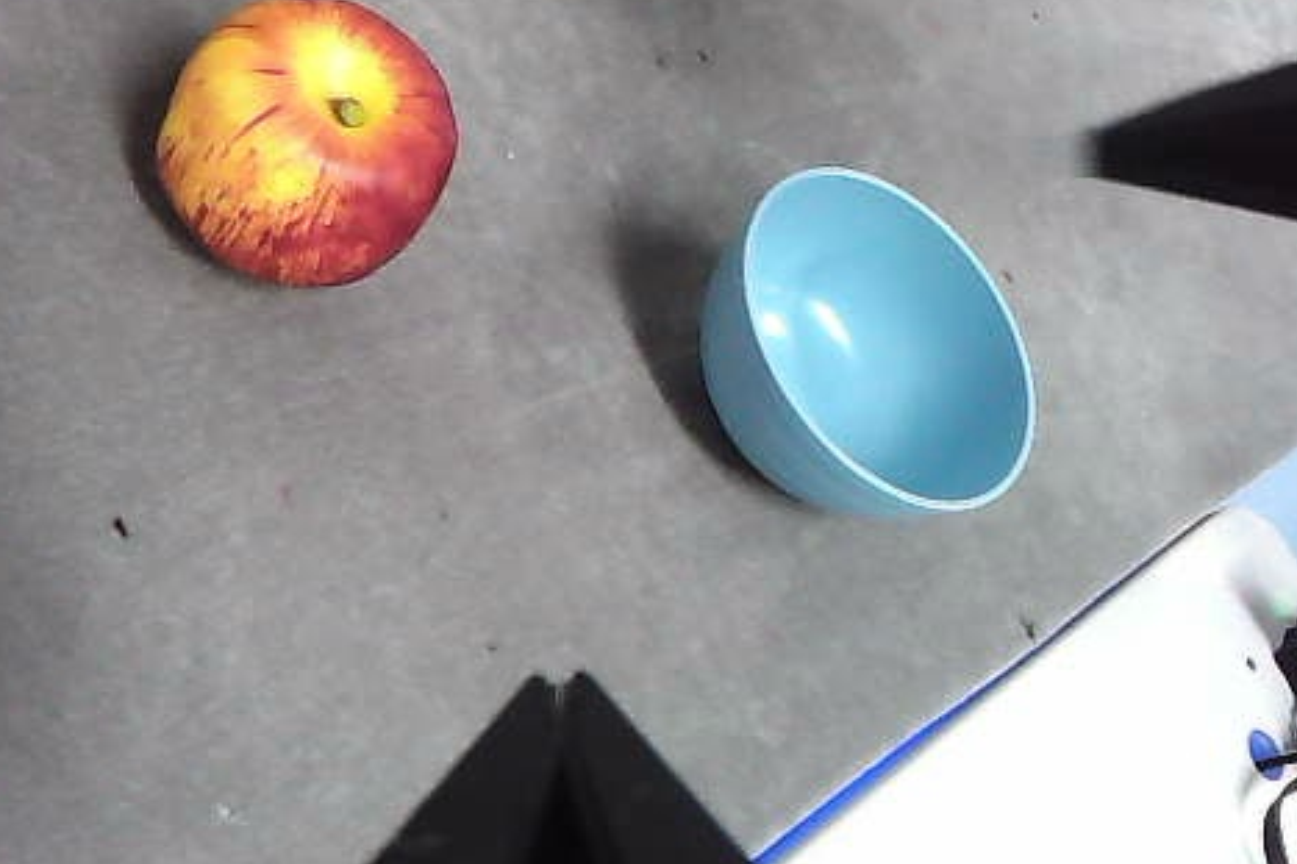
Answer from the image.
Input: If you ran np.flipud on the photo, which side would the apple appear on, left or right?
a) left
b) right
Output: a
Input: Where would the apple land, bottom or top, once the image is given a quarter-turn clockwise?
a) bottom
b) top
Output: b
Input: If the left and right halves of the photo were swapped, would the blue bowl @ (865, 362) end up in the right half?
a) yes
b) no
Output: b
